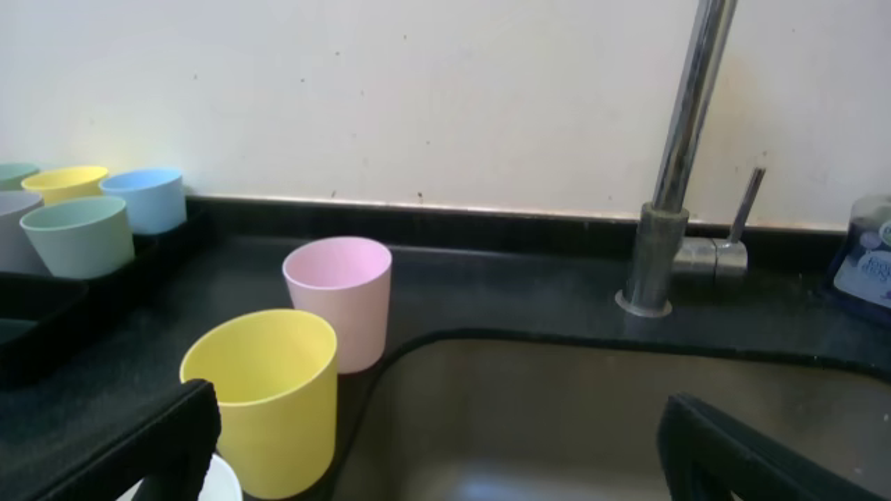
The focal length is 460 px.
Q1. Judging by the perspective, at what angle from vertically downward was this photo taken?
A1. 61 deg

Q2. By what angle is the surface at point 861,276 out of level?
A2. 83 deg

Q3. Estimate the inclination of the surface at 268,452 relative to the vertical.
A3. 2 deg

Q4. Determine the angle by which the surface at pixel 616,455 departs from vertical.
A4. 86 deg

